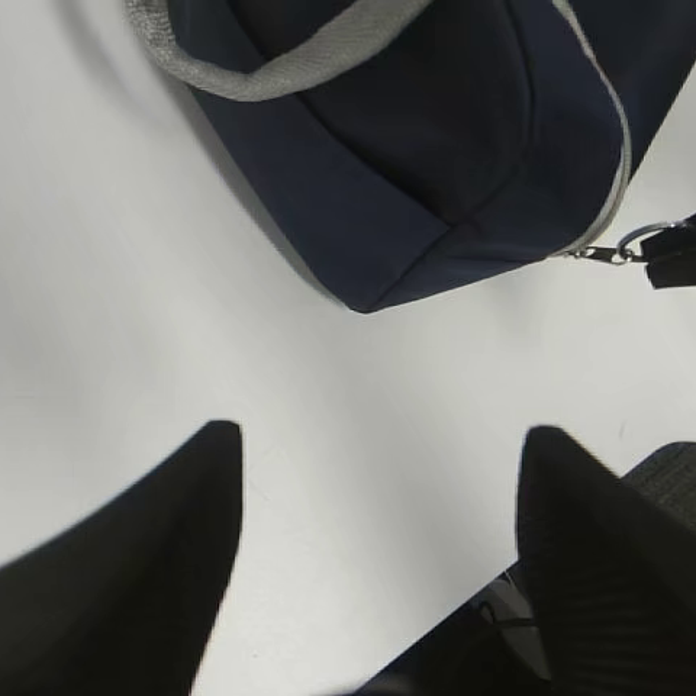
Operator: What two moves in the plane at right angles to the fingers would put the TCP in line with the bag at column 440, row 145?
Robot: right 0.7 inches / up 1.8 inches
Operator: How far do the arm's fingertips sit from the grey strap handle?
Robot: 6.4 inches
Operator: Along the gripper's pointing direction, would the bag at column 440, row 145 lie beyond a 2 inches advance? Return a boolean.
Robot: true
